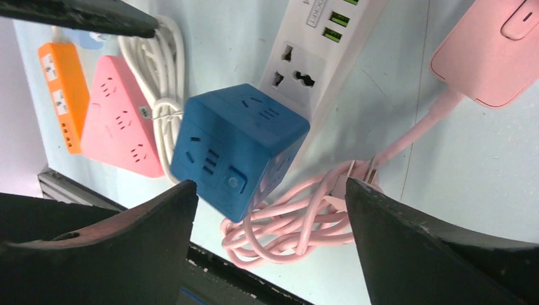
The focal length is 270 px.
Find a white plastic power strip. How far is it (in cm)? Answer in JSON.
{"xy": [326, 27], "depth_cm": 16.6}
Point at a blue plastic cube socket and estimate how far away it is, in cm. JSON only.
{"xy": [242, 135], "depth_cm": 14.4}
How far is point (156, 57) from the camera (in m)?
0.25
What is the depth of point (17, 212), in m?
0.12
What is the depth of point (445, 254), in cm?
6.4
